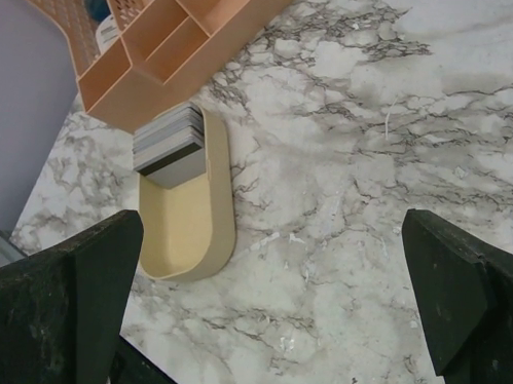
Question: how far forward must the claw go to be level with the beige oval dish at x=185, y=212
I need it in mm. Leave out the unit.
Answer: 195

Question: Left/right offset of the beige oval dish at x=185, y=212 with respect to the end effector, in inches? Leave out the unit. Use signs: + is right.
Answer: -4.3

